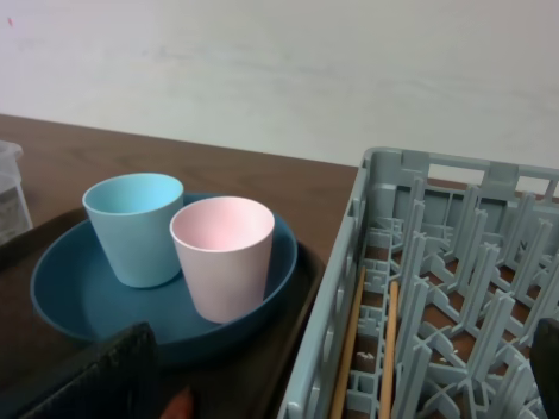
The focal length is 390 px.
What lateral offset do the fingertips have to make up to be aligned with the blue plate at pixel (86, 304)? Measure in centimeters.
Left 20.4 cm

What lateral offset do the fingertips have to make up to be aligned with the brown tray at pixel (12, 346)? Measure in centimeters.
Left 23.9 cm

How far past the fingertips, in the pointing direction, is the blue plate at pixel (86, 304)? Measure in centimeters.
17.9 cm

By how much should the gripper move forward to bring its tips level with the brown tray at pixel (12, 346)? Measure in centimeters.
14.1 cm

